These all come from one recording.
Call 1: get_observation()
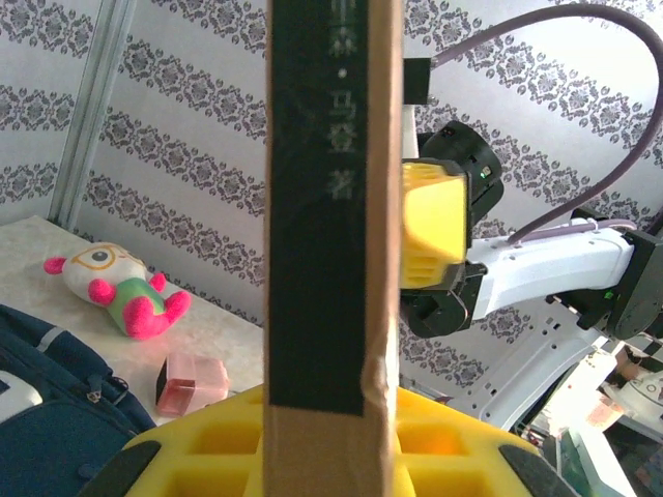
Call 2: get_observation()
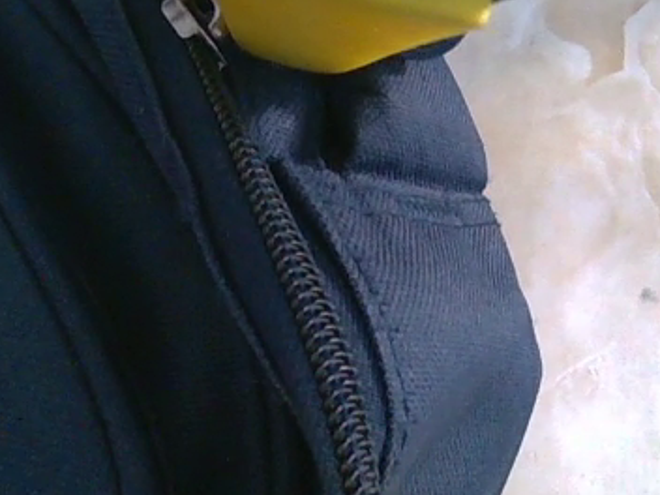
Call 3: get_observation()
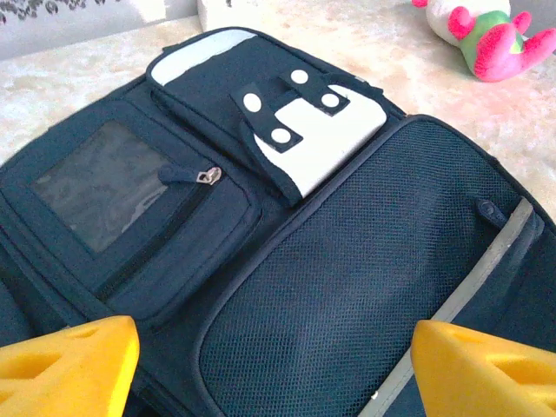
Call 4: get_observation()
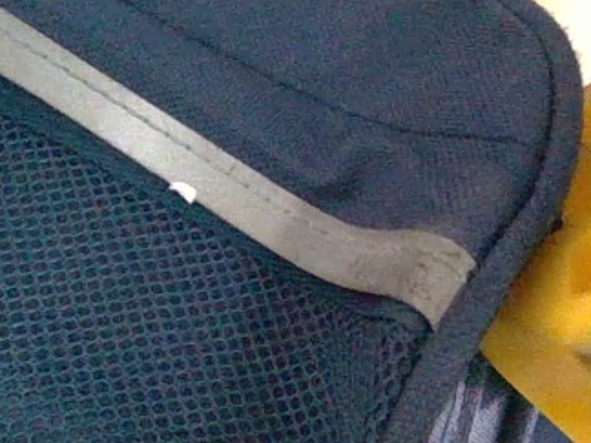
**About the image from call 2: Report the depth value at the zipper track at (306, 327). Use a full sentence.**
The camera sees the zipper track at (306, 327) at a depth of 8.3cm.

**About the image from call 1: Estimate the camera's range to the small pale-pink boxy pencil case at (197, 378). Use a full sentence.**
Relative to the camera, the small pale-pink boxy pencil case at (197, 378) sits at a depth of 50.9cm.

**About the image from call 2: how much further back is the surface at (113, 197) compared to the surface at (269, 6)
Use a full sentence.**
From the camera, the surface at (113, 197) is more distant than the surface at (269, 6) by 2.9cm.

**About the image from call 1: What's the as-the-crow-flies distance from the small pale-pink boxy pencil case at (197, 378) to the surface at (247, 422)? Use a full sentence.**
A string stretched from the small pale-pink boxy pencil case at (197, 378) to the surface at (247, 422) would measure 47.9cm.

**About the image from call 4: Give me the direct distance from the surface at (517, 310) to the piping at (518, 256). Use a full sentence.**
From the surface at (517, 310) to the piping at (518, 256) it is 0.7cm.

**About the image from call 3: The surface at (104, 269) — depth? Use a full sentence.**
In camera coordinates, the surface at (104, 269) has a depth of 21.0cm.

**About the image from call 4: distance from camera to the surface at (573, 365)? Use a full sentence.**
The z-distance from the camera to the surface at (573, 365) is 7.7cm.

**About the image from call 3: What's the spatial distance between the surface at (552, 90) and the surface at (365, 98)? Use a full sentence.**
The segment joining the surface at (552, 90) and the surface at (365, 98) has a length of 41.6cm.

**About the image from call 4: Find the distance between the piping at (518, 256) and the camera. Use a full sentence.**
Along the camera's viewing axis, the piping at (518, 256) is 8.9cm out.

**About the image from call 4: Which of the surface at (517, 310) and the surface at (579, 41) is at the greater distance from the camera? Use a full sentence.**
Seen from the camera, of the surface at (517, 310) and the surface at (579, 41) the further one is the surface at (579, 41).

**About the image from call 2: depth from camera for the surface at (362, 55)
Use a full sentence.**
Seen from the camera, the surface at (362, 55) lies at a depth of 9.7cm.

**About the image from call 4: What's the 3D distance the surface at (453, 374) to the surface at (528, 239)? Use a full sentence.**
The straight-line distance between the surface at (453, 374) and the surface at (528, 239) is 2.1cm.

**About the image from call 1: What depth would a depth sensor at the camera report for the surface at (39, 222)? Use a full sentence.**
Relative to the camera, the surface at (39, 222) sits at a depth of 75.3cm.

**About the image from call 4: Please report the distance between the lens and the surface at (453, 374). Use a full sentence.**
The distance from the camera to the surface at (453, 374) is 8.2cm.

